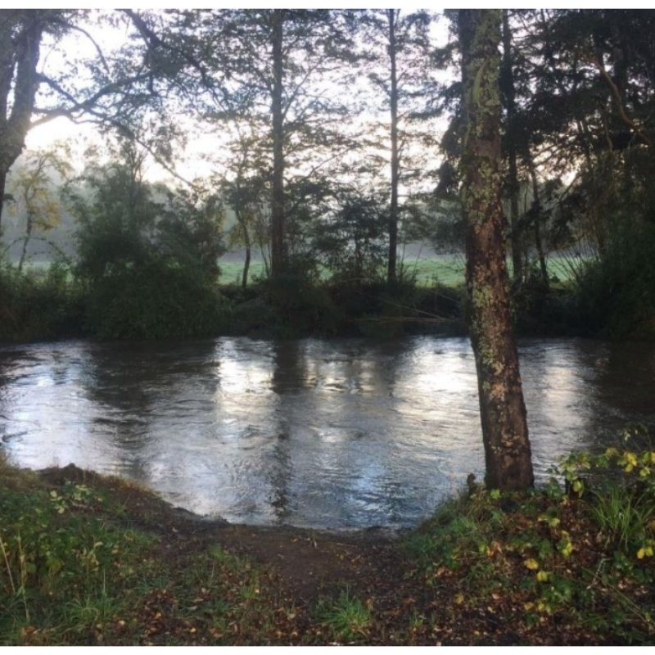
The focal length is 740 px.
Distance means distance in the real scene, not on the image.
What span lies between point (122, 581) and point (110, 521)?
1.01m

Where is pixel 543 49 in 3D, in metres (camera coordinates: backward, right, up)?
(-15.23, 4.43, 5.71)

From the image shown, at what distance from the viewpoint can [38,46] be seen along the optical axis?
11.2 m

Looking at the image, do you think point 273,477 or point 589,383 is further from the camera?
point 589,383

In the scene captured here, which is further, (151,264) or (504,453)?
(151,264)

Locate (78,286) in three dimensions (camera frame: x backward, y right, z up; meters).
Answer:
(-19.75, -6.65, 1.10)

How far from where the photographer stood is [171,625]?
342 cm

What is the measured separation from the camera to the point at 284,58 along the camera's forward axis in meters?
18.2

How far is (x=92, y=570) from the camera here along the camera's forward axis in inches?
150

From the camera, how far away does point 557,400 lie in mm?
11023

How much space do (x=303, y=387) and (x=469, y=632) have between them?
30.9 feet

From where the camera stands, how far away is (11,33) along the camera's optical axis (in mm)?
9344

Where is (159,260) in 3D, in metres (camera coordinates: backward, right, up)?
(-19.02, -4.32, 1.71)

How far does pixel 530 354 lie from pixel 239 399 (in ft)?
23.0

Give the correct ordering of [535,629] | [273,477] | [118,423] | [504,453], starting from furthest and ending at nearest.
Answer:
[118,423]
[273,477]
[504,453]
[535,629]

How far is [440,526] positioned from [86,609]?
217 cm

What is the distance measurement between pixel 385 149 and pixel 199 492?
50.6ft

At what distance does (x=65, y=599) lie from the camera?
3.58 metres

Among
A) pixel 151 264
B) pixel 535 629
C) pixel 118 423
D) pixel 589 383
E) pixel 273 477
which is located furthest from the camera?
pixel 151 264

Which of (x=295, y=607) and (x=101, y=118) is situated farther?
(x=101, y=118)

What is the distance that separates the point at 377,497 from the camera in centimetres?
697

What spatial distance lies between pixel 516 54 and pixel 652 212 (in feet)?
15.2

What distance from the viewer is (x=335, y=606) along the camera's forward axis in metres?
3.62
